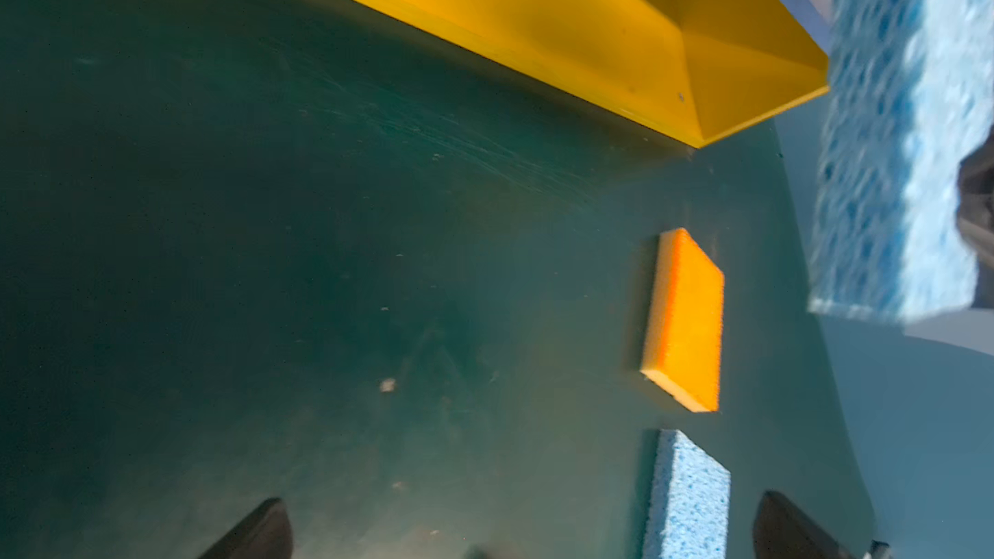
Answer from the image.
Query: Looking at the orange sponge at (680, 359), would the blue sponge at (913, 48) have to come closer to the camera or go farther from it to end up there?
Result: farther
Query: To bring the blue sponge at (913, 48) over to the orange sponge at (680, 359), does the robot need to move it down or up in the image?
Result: down
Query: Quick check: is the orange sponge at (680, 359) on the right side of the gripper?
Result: yep
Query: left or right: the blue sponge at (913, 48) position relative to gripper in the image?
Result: right
